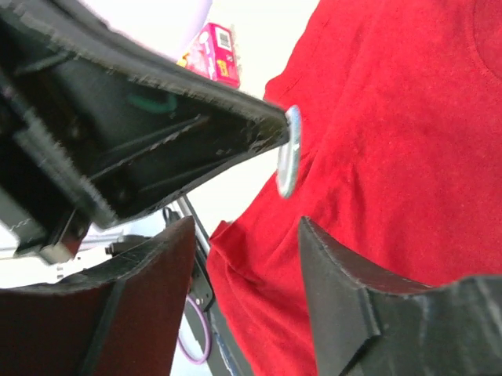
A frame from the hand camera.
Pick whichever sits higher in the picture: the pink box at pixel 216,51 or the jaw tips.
The pink box at pixel 216,51.
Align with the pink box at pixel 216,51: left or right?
Left.
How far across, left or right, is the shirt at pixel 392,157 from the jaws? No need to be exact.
Right by 5 in.
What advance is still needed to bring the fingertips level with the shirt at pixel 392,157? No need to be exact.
5 in.
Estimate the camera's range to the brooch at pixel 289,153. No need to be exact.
5 in.
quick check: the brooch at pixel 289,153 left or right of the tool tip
Right.
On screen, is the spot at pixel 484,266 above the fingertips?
No.
